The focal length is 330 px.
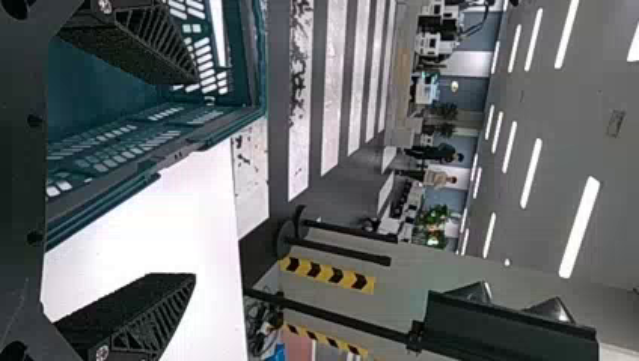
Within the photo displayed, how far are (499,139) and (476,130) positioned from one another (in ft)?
16.057

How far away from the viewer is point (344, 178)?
423.9 centimetres

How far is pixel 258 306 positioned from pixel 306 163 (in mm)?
1258

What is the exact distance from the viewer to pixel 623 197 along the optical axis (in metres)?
2.867

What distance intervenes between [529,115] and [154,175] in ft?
24.985

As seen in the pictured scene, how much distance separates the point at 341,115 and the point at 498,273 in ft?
7.132

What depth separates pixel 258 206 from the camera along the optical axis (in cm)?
226.1

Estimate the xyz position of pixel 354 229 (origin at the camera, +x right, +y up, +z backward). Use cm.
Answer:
(31.1, -44.7, -289.2)

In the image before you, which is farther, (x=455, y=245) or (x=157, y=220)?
(x=455, y=245)

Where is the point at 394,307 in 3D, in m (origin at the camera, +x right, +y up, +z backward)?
(0.562, -0.975, -2.460)

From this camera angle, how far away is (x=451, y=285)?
251.1 centimetres

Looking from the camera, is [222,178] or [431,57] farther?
[431,57]

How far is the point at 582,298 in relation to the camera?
238.8 cm

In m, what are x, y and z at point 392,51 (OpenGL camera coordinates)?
(1.327, 2.320, -5.927)

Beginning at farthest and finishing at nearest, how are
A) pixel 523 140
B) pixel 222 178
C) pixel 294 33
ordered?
pixel 523 140 > pixel 294 33 > pixel 222 178

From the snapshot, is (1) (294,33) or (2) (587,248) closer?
(1) (294,33)

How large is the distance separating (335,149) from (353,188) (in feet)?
4.155

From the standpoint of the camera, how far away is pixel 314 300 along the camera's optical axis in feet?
8.899

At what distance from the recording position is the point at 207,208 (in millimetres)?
571

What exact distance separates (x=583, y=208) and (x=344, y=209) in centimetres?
271.0

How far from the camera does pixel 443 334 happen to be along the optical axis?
1.600 m

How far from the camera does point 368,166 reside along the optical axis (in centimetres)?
553.7

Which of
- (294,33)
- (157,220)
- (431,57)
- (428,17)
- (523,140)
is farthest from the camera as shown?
(431,57)
